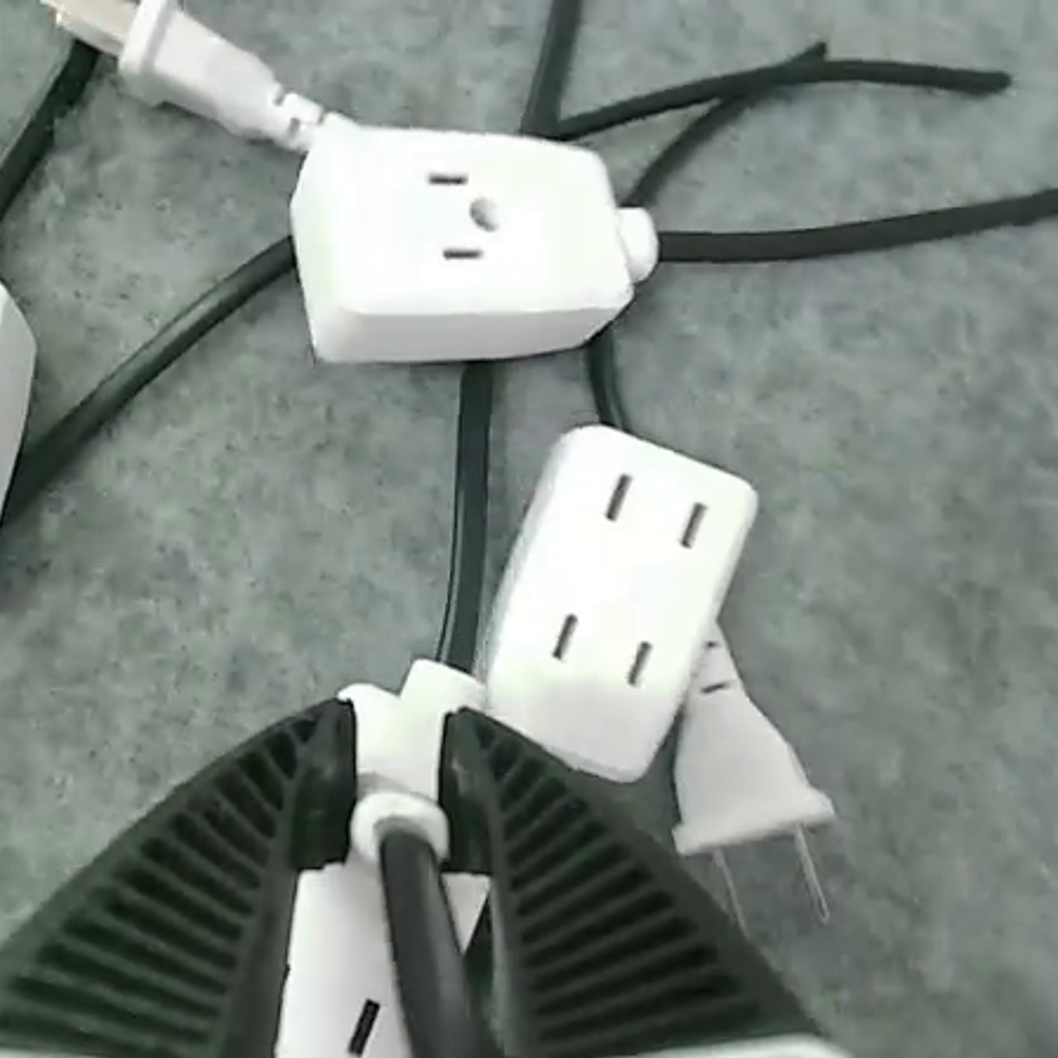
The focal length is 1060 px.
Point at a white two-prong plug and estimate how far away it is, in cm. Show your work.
Pixel: (743, 790)
Endpoints: (674, 834), (795, 756)
Size in pixels = √((795 − 674)² + (834 − 756)²) = 144 px
Actual size ≈ 2.2 cm
Distance from the camera = focal length × actual size / size in pixels = 1060 × 2.2 / 144 = 16.2 cm
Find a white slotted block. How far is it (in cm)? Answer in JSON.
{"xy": [356, 1026], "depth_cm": 14.1}
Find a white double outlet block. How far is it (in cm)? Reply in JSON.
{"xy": [618, 592], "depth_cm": 15.7}
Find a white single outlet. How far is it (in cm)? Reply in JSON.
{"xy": [460, 243], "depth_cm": 16.2}
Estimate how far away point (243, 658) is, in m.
0.170
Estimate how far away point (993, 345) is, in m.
0.200
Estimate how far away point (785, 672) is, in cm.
18.3
